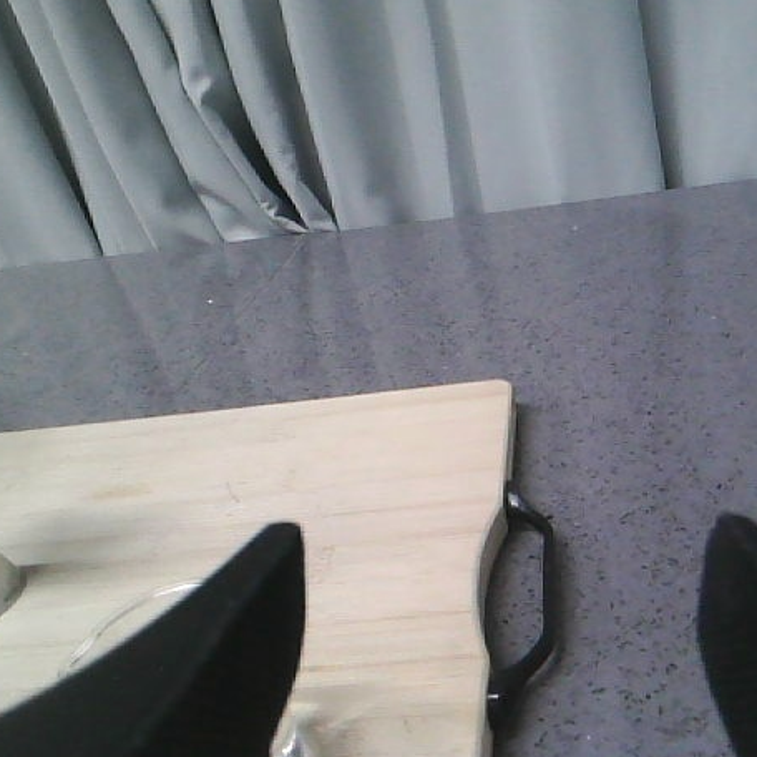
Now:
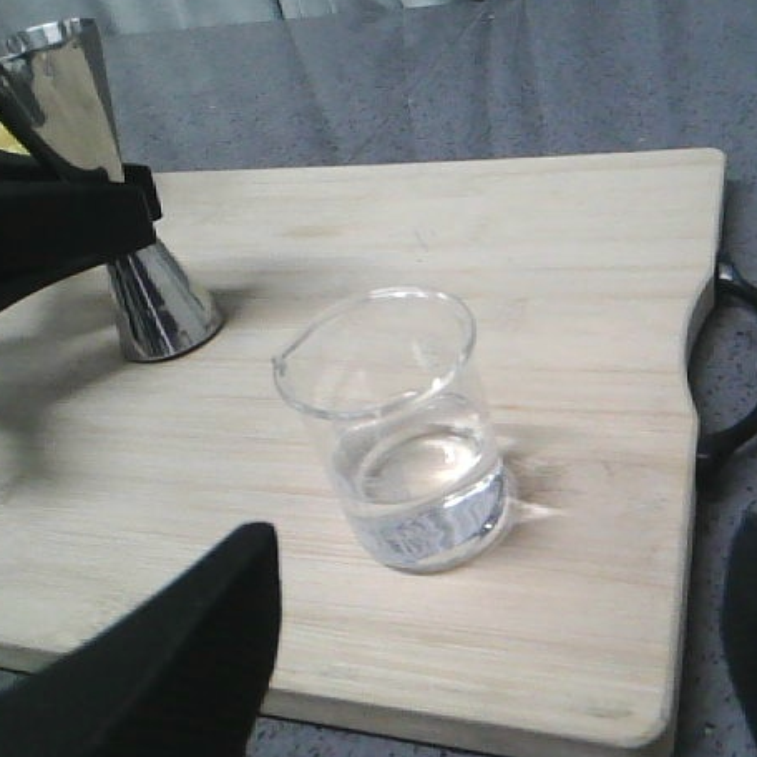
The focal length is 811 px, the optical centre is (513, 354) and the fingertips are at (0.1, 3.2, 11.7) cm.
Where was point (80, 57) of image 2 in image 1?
out of view
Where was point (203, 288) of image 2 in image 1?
[1, 564]
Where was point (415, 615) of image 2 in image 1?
out of view
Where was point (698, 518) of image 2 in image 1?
out of view
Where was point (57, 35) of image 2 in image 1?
out of view
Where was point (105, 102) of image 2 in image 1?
out of view
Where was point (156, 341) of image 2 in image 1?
out of view
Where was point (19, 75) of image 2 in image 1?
out of view
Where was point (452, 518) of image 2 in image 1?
out of view
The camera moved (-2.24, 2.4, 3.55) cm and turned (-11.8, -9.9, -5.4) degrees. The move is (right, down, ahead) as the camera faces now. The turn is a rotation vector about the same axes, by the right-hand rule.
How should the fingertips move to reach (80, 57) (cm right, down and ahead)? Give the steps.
Same point in image 1: out of view, so can't triangulate
Depth: about 26.1 cm
Right of the camera: about -13.8 cm
Down from the camera: about -9.4 cm
From the fingertips = (right, down, depth) - fingertips = (-13.8, -9.4, 26.1) - (0.1, 3.2, 11.7) = (-13.9, -12.6, 14.4) cm
If I closed now, would that point be between the fingertips? no
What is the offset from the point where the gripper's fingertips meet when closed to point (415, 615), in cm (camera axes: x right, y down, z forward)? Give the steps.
Same point in image 1: out of view, so can't triangulate
Depth: about 20.3 cm
Right of the camera = (x - centre x) * depth / focal length = (415 - 513) * 20.3 / 811 = -2.5 cm
Down from the camera = (y - centre y) * depth / focal length = (615 - 354) * 20.3 / 811 = 6.5 cm
From the fingertips = (right, down, depth) - fingertips = (-2.5, 6.5, 20.3) - (0.1, 3.2, 11.7) = (-2.6, 3.3, 8.6) cm
If I closed now, would that point be between the fingertips? no
